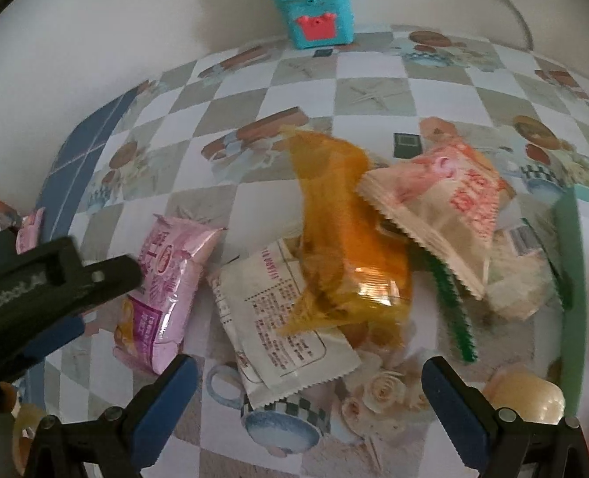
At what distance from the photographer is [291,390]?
0.417 feet

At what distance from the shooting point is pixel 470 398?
0.060 metres

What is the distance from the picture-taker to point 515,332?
0.351 feet

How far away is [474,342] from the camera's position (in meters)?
0.107

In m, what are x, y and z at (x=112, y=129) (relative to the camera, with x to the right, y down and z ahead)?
(-0.278, -0.179, 0.323)

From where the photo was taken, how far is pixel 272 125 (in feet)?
0.698

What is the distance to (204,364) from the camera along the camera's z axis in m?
0.147

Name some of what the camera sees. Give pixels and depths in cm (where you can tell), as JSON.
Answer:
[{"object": "teal box", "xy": [313, 10]}, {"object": "orange packet", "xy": [346, 240], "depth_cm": 11.0}]

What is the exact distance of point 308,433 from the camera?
0.381 ft

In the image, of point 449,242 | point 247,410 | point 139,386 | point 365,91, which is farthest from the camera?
point 365,91

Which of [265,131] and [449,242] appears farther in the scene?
[265,131]

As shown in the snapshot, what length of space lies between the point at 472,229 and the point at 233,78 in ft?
0.960

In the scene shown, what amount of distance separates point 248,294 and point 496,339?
0.140 metres

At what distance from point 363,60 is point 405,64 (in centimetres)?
4.3

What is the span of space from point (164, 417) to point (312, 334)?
0.078 metres

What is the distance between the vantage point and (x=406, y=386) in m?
0.115

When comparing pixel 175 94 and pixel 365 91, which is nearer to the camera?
pixel 365 91

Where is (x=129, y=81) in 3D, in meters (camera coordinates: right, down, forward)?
(-0.301, -0.302, 0.366)
